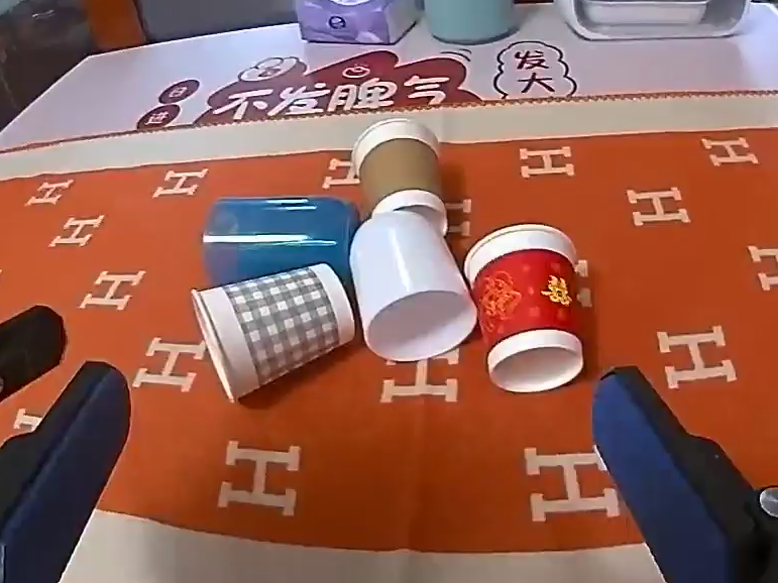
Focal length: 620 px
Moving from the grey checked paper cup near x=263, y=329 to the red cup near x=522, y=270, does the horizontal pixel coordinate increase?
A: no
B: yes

B

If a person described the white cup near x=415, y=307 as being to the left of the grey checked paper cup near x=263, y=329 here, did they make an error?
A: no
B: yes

B

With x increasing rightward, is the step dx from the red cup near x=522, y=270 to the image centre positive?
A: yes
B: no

B

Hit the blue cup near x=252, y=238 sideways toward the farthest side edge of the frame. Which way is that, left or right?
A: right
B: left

A

